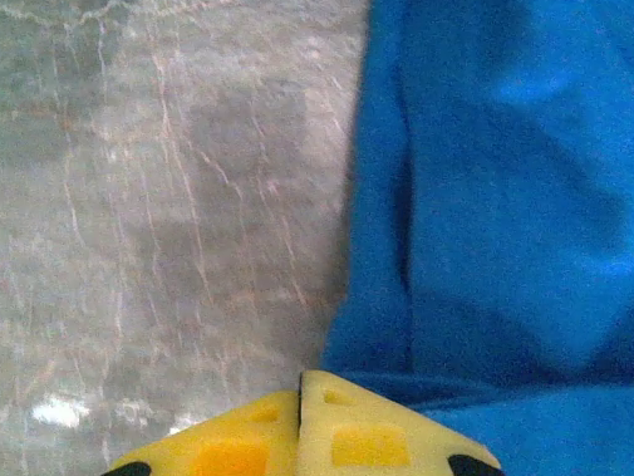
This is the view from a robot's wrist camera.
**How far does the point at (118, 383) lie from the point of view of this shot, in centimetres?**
12.6

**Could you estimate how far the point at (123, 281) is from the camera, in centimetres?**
12.1

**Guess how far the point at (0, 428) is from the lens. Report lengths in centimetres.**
12.4

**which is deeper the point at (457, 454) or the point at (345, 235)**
point at (345, 235)

